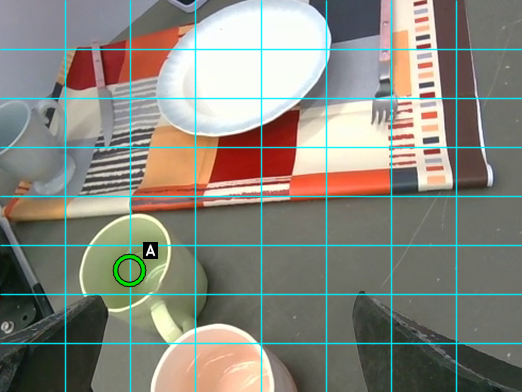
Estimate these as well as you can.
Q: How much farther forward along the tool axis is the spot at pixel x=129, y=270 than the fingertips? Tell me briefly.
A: About 6.3 inches.
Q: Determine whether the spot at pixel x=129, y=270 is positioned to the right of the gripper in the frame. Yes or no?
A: No.
